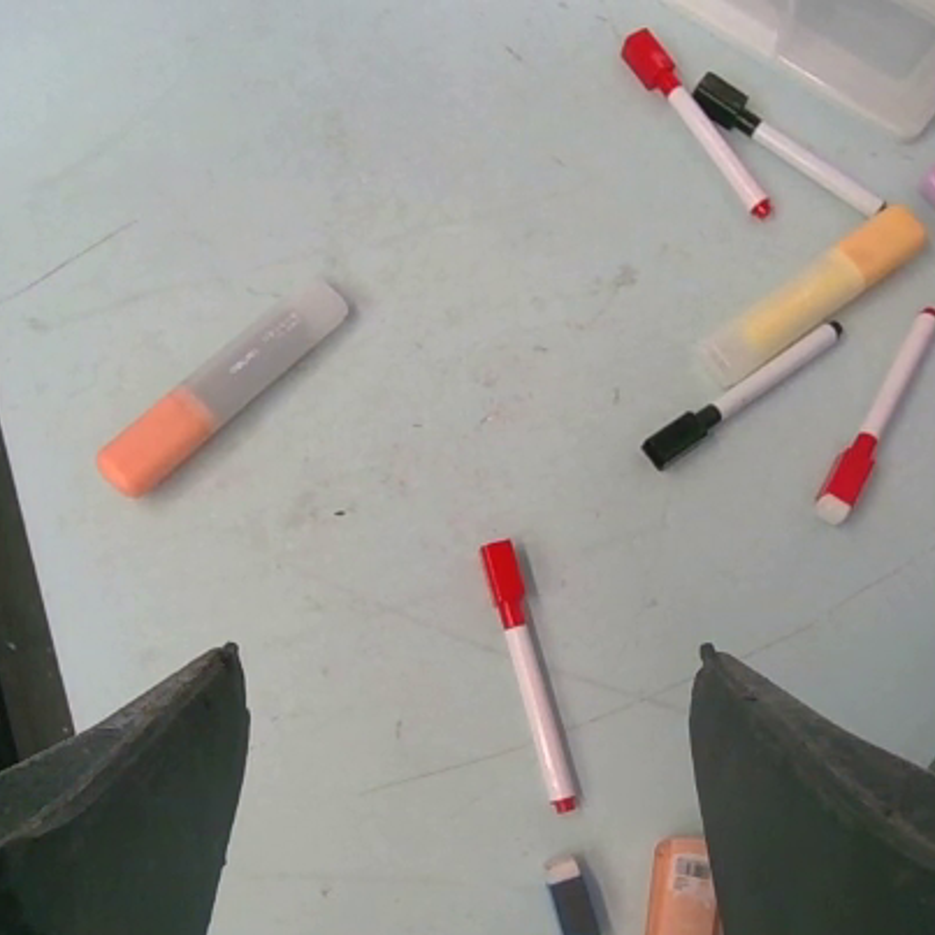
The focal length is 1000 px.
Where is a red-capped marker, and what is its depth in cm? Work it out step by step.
Position in the image: (499, 555)
Opposite edges: (495, 544), (568, 810)
Size in pixels = √((568 - 495)² + (810 - 544)²) = 276 px
True size ≈ 10.3 cm
Distance = focal length · true size / size in pixels = 1000 · 10.3 / 276 = 37.3 cm
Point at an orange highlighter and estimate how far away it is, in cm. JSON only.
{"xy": [683, 926], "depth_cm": 35.5}
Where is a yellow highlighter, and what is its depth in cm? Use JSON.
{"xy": [889, 237], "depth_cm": 43.0}
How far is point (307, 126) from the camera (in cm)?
44.3
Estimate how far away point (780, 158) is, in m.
0.46
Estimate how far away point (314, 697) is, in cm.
38.0
